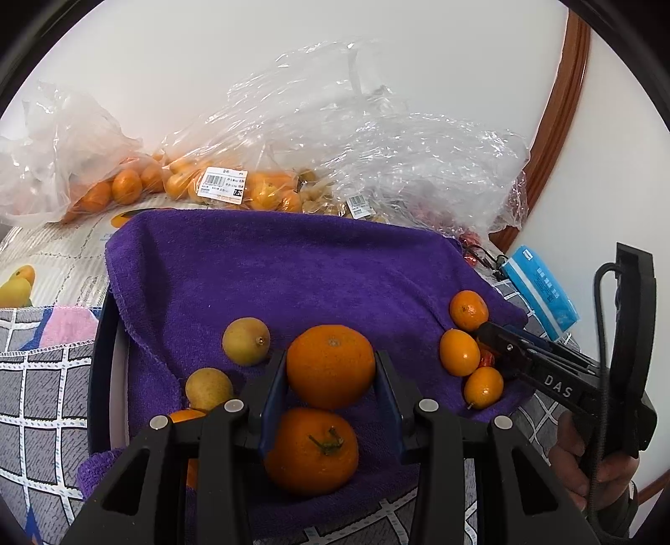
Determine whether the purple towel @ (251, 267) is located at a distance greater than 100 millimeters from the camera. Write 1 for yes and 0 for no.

1

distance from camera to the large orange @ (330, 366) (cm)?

about 9.9 centimeters

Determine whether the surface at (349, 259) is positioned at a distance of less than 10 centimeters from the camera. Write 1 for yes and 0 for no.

0

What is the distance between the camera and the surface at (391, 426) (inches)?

about 3.0 inches

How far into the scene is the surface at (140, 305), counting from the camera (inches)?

about 4.6 inches

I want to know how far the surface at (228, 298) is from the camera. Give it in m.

about 0.168 meters

